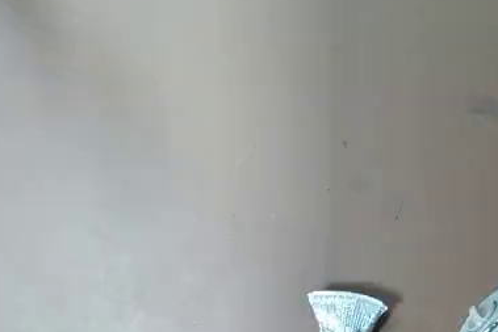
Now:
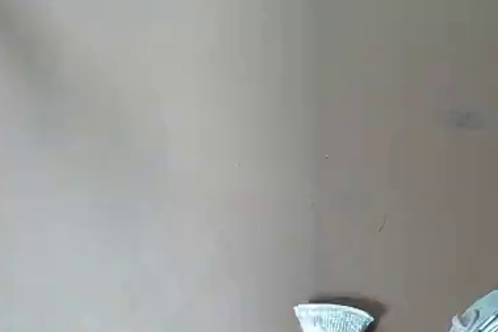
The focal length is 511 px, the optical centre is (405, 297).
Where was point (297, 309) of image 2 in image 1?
[311, 296]
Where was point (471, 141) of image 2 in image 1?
[490, 129]
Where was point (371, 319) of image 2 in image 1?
[384, 308]
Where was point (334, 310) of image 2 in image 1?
[348, 298]
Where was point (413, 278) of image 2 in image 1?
[428, 268]
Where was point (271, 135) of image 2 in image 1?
[287, 120]
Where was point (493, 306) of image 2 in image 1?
out of view
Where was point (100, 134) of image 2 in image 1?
[114, 116]
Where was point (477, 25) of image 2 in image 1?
out of view
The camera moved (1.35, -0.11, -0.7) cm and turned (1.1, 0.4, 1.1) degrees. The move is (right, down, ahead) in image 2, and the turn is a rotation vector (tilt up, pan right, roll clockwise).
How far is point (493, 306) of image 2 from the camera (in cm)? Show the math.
In image 1: out of view, so can't triangulate
Estimated depth ≈ 50.8 cm
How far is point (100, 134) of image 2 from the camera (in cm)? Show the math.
In image 1: (114, 116)
Lens distortion: small
Corrected for the turn = (114, 116) rotated by (-1.1, -0.4, -1.1) degrees = (108, 132)
Shift in x = 108 − 100 = 8 px, too small to triangulate
Estimated depth ≈ 59.3 cm
